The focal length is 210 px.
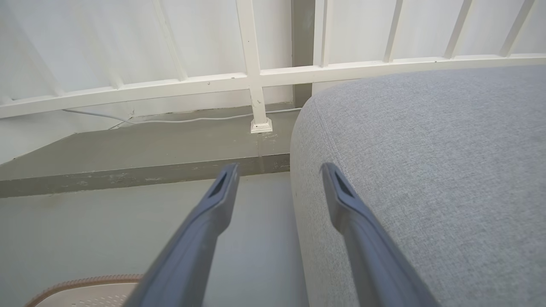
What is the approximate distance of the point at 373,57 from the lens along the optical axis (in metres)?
0.774

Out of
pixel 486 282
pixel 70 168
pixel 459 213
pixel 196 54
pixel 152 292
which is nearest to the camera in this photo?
pixel 152 292

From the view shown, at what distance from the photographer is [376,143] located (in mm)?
199

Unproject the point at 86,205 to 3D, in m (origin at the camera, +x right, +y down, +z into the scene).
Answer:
(-0.545, 0.149, 0.594)

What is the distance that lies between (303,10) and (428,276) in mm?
732

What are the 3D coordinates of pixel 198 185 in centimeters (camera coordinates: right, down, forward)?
(-22.0, 9.2, 61.8)

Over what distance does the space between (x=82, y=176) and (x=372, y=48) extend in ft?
3.432

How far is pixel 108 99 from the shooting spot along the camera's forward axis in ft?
1.924

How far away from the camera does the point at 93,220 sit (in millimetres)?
554

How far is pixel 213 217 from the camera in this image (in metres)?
0.077

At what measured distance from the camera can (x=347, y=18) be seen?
692mm

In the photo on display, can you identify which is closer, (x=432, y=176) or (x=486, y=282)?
(x=486, y=282)

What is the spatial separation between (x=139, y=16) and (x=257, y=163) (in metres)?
0.629

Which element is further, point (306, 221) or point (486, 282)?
point (306, 221)

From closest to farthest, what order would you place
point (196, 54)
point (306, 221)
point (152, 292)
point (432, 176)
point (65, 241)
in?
point (152, 292) → point (432, 176) → point (306, 221) → point (65, 241) → point (196, 54)

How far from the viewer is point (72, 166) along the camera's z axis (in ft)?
2.034

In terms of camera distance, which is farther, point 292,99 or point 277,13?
point 292,99

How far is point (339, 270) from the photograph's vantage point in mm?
163

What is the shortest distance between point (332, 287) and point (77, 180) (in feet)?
2.537

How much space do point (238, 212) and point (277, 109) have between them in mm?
427

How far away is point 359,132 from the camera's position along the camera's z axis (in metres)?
0.218

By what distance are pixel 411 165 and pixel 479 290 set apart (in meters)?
0.091

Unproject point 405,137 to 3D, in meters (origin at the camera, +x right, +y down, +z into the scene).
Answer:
(0.124, -0.016, 0.193)
